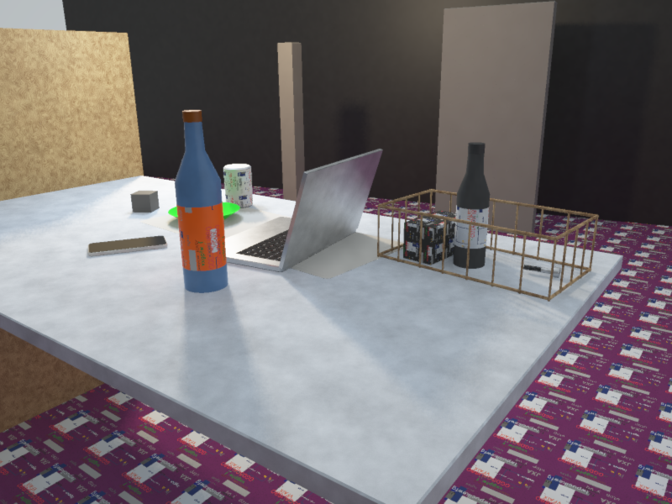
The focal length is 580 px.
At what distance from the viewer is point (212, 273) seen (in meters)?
0.982

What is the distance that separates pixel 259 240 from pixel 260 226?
11.5 cm

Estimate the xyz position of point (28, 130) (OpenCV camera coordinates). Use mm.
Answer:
(-912, -360, 1710)

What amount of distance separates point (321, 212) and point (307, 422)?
21.71 inches

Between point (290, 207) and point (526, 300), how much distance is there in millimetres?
787

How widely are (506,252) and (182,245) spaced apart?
638 millimetres

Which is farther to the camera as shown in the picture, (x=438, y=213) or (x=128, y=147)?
(x=128, y=147)

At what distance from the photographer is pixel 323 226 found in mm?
1156

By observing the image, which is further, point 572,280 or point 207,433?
point 572,280

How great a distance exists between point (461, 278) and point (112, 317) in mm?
595

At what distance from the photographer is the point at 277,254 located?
44.86 inches

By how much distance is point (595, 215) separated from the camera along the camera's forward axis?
1033 millimetres

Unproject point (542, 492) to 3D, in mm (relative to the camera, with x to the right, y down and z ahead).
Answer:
(547, 639, 1531)

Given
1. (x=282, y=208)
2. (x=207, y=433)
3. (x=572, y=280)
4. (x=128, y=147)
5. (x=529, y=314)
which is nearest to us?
(x=207, y=433)

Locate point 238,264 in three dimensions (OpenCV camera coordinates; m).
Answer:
(-0.189, 0.024, 1.123)

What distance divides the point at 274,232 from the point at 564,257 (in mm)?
622

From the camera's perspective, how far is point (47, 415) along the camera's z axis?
1892 mm

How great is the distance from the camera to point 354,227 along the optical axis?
1.312 m

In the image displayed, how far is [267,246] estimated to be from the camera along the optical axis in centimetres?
119.3

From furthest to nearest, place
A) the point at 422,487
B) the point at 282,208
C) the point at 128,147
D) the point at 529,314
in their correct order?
the point at 128,147 > the point at 282,208 > the point at 529,314 > the point at 422,487

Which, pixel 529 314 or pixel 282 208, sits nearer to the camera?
pixel 529 314

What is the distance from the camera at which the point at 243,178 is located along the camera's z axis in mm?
1542

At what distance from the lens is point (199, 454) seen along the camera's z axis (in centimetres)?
169.7
